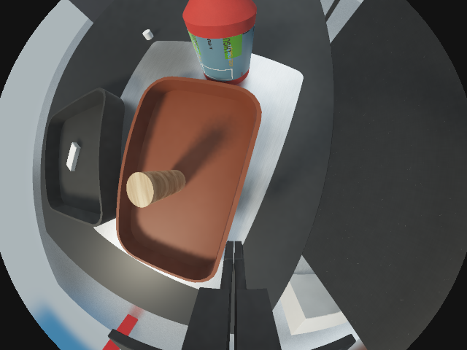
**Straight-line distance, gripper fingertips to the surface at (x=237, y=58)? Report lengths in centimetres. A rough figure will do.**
I'd put it at 19 centimetres.

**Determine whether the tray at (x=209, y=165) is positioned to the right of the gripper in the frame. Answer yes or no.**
no

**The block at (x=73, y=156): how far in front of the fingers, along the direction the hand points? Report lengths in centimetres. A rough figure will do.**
Around 5 centimetres forward.

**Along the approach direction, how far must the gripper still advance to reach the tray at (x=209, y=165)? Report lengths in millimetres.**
About 61 millimetres, forward only.

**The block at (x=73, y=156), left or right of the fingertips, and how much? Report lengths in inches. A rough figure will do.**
Best guess: 12 inches left.

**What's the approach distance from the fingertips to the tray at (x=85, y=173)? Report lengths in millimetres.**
It's 63 millimetres.

